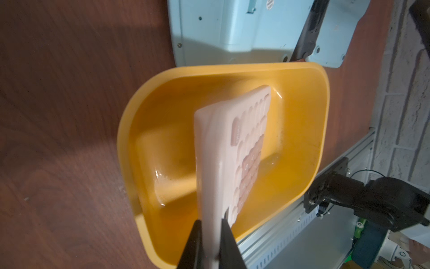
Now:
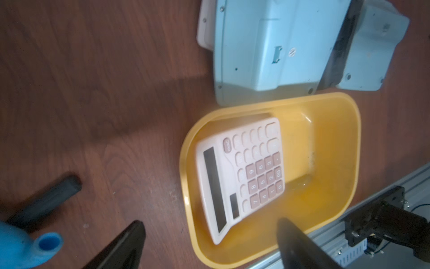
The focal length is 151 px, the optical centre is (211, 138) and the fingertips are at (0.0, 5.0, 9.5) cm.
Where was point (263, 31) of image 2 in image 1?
out of view
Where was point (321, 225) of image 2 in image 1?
[288, 204]
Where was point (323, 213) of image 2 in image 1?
[290, 192]
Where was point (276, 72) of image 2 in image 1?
[251, 28]
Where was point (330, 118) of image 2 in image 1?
[301, 93]
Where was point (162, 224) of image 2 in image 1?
[112, 228]
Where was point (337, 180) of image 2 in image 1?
[303, 157]
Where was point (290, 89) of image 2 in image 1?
[265, 54]
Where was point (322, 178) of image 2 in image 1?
[289, 157]
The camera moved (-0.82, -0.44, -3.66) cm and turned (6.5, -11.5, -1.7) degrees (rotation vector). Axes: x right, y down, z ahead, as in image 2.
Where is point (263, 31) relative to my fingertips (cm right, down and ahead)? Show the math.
Match in image 1: out of view, so can't triangulate
Depth by eye ~ 14.2 cm
Right of the camera ~ 4.9 cm
Down from the camera ~ -9.4 cm
From the fingertips = (right, down, depth) - fingertips = (4.9, -9.4, 14.2) - (0.0, 5.0, 9.5) = (4.9, -14.4, 4.7) cm
If I closed now, would that point be between the fingertips? no
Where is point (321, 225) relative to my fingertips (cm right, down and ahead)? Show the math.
Match in image 1: (288, 204)
Lens distortion: small
Corrected for the turn = (288, 204) rotated by (-6.5, 11.5, 1.7) degrees = (336, 240)
Shift in x = 336 - 321 = 15 px
Pixels from centre = 336 - 211 = 125 px
Depth = (focal length * move right - pixels from centre * move ahead) / shift = (151 * (-0.82) - 125 * (-3.66)) / 15 = (-123.82 - (-457.5)) / 15 = 333.68 / 15 = 22.2 cm
Right of the camera ~ 16.1 cm
Down from the camera ~ 11.9 cm
From the fingertips = (right, down, depth) - fingertips = (16.1, 11.9, 22.2) - (0.0, 5.0, 9.5) = (16.1, 6.9, 12.7) cm
If I closed now, would that point be between the fingertips? no
